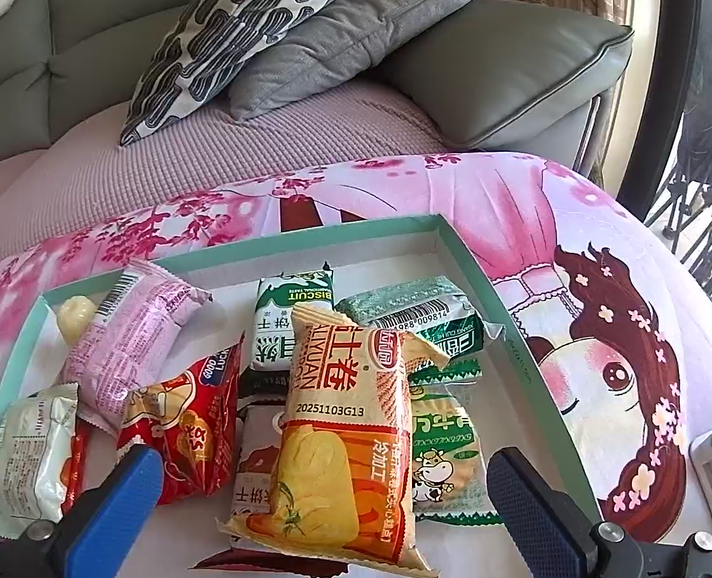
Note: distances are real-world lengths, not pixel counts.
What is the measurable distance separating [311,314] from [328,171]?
220 millimetres

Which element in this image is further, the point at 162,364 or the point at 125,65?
the point at 125,65

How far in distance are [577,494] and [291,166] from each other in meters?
0.361

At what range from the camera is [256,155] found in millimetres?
389

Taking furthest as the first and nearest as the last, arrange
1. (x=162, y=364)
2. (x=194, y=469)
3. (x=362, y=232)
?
(x=362, y=232) > (x=162, y=364) > (x=194, y=469)

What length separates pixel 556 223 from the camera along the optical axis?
287mm

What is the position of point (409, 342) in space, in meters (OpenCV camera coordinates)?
(0.019, 0.019, 0.137)

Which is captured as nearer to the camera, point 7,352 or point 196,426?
point 196,426

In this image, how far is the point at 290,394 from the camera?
0.124 metres

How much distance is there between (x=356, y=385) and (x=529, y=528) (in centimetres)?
6.7

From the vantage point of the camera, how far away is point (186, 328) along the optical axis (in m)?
0.222

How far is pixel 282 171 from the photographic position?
1.207ft

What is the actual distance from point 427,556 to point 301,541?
0.069 meters

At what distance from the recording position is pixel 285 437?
0.363 ft

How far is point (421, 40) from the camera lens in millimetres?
445

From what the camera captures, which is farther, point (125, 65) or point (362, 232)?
point (125, 65)

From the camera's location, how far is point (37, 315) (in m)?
0.206

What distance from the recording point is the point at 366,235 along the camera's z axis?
9.82 inches

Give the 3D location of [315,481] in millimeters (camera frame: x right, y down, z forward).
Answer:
(-11, 54, 99)

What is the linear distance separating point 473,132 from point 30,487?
47.4 centimetres

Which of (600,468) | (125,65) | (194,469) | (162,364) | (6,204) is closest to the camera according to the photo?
(194,469)

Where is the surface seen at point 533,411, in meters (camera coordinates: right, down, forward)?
(0.084, 0.055, 0.164)

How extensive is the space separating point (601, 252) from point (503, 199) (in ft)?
0.307
